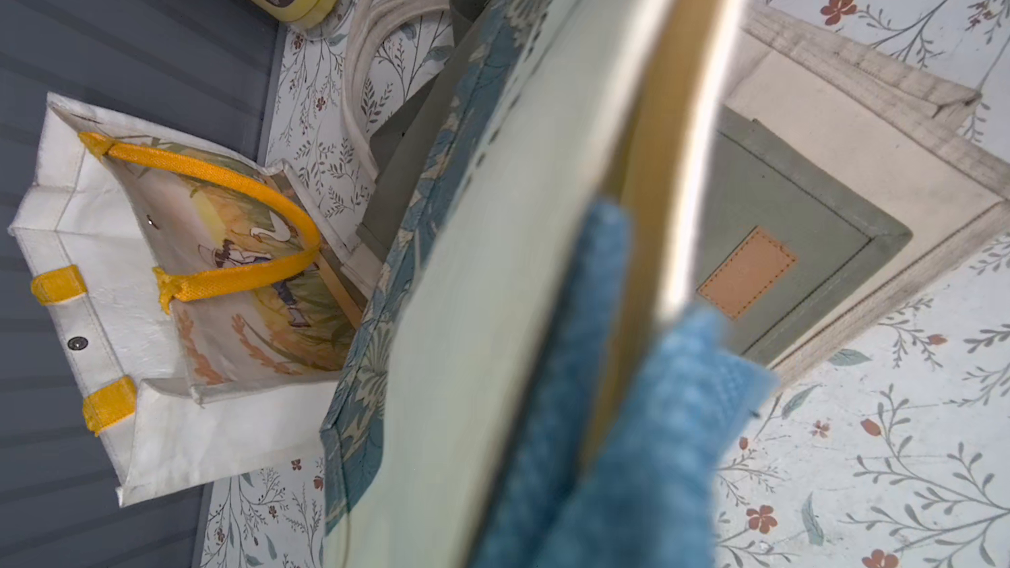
What is the maximum extent of the canvas bag @ x=206, y=377? Use a full sentence.

The actual length of the canvas bag @ x=206, y=377 is close to 0.319 m.

